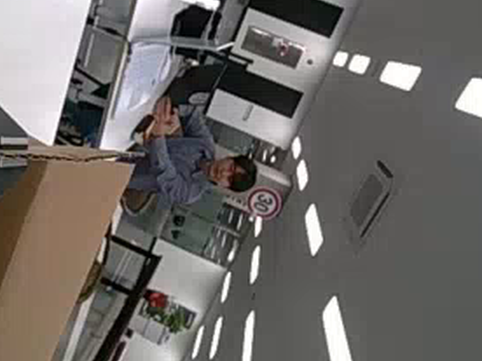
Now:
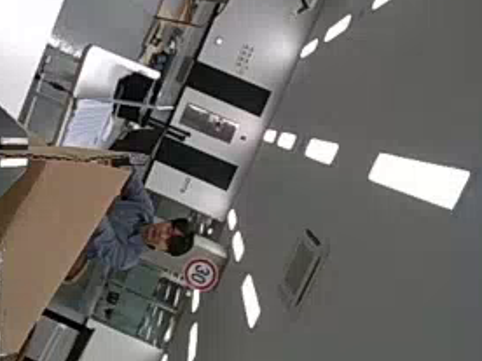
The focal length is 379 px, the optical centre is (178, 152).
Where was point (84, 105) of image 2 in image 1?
[140, 48]
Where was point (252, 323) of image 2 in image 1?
[314, 251]
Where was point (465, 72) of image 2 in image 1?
out of view
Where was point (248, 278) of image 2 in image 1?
[312, 207]
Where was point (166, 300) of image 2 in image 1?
[230, 224]
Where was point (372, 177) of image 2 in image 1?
[460, 105]
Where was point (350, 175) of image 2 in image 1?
[432, 103]
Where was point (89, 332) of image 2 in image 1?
[156, 259]
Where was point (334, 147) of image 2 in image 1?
[415, 71]
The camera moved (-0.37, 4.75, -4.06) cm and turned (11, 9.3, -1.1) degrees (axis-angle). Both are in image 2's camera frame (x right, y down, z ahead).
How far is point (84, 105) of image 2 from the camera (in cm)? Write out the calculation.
Match in image 1: (140, 48)
Lens distortion: small
With the camera's turn undone = (140, 48) rotated by (-11, -9.3, 1.1) degrees = (80, 120)
Parallax in y = 120 − 105 = 15 px
Pixels from centre = 120 − 152 = -32 px
Depth = (focal length × move down − pixels from centre × move ahead) / parallax = (379 × 4.75 − (-32) × (-4.06)) / 15 = (1800.25 − 129.92) / 15 = 1670.33 / 15 = 111.4 cm
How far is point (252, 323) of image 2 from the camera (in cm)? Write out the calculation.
Match in image 1: (314, 251)
Lens distortion: small
With the camera's turn undone = (314, 251) rotated by (-11, -9.3, 1.1) degrees = (252, 330)
Parallax in y = 330 − 323 = 7 px, too small to triangulate
Depth ≈ 503.2 cm
